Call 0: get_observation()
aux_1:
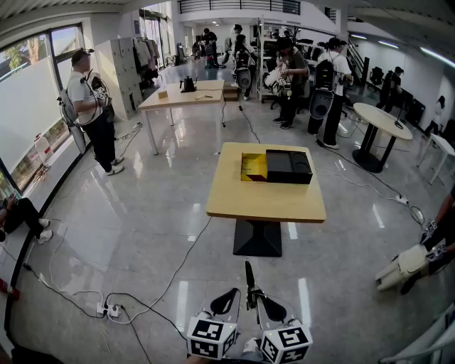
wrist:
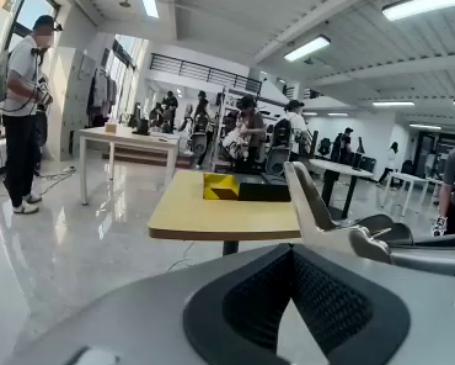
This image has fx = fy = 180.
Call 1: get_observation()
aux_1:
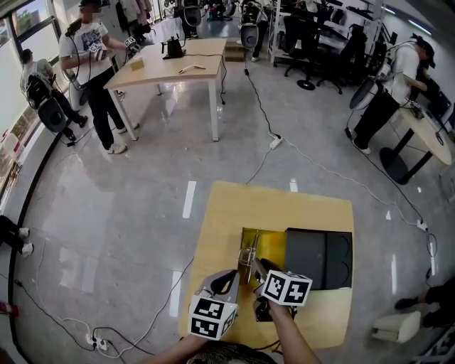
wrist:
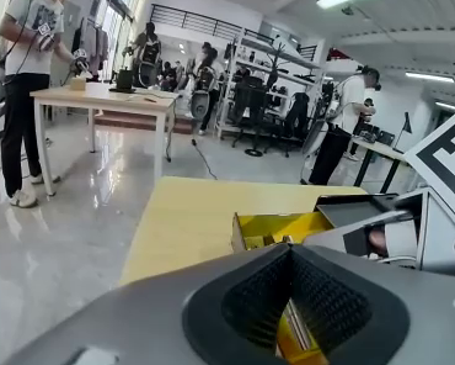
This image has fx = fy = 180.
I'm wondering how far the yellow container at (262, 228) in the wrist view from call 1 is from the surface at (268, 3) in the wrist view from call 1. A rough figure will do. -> Approx. 7.5 m
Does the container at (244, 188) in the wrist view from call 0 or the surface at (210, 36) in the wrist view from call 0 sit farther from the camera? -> The surface at (210, 36) in the wrist view from call 0
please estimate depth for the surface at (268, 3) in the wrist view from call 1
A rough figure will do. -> Approx. 4.6 m
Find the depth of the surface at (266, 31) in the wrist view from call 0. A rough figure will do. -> Approx. 4.6 m
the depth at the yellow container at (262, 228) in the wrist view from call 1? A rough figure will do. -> Approx. 0.5 m
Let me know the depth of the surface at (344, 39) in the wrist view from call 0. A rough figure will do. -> Approx. 3.6 m
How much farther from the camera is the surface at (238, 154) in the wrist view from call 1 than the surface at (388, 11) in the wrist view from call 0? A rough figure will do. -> 3.1 m
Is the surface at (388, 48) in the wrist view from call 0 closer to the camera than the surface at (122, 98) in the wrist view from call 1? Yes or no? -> No
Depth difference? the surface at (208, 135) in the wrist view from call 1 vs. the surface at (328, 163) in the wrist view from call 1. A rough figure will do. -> Approx. 2.6 m
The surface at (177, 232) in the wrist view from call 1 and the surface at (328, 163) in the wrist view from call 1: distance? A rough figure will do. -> Approx. 3.3 m
